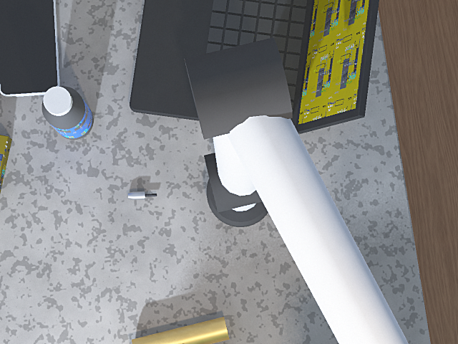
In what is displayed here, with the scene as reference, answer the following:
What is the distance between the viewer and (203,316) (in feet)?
4.688

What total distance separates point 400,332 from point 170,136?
598 mm

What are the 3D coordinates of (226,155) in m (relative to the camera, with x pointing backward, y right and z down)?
(-1.028, -0.002, -0.014)

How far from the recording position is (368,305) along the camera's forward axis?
35.17 inches

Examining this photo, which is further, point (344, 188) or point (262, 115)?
point (344, 188)

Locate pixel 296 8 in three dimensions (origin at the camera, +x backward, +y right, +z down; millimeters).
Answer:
(-1456, 81, -195)

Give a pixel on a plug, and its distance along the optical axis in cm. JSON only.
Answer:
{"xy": [139, 195], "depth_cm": 143.5}

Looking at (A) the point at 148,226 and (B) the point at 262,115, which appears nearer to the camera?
(B) the point at 262,115

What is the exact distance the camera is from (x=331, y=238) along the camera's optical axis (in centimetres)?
88.2

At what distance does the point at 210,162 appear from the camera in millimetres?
1228

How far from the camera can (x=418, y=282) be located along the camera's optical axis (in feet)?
4.701

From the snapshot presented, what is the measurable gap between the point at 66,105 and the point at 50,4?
0.203m

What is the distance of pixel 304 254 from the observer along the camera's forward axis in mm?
886

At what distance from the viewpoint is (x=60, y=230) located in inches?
56.71

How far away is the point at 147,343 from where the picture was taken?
140.0 centimetres

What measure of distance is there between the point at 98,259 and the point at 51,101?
222mm

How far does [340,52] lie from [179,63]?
0.695 ft

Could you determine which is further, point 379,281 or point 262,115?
point 379,281
